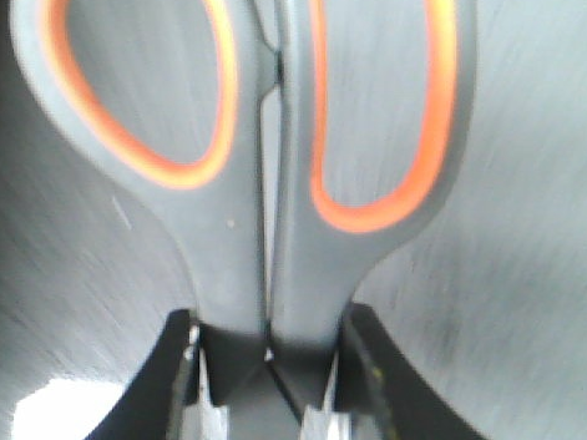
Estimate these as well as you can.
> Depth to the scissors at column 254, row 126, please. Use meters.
0.107 m
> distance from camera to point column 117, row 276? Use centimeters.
30.3 cm
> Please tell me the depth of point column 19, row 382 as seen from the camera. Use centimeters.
29.2 cm
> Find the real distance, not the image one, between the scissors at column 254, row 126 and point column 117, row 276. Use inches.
8.6 in
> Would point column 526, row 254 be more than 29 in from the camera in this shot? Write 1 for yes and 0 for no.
0
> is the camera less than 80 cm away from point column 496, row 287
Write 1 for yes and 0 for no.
1
